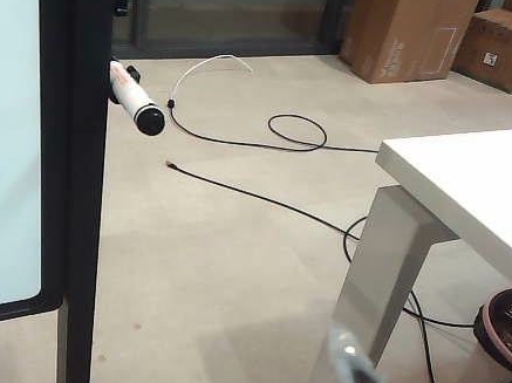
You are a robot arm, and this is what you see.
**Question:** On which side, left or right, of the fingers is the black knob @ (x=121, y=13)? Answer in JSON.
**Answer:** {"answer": "left"}

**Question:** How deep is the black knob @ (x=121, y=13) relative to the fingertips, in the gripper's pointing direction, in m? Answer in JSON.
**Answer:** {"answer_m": 0.229}

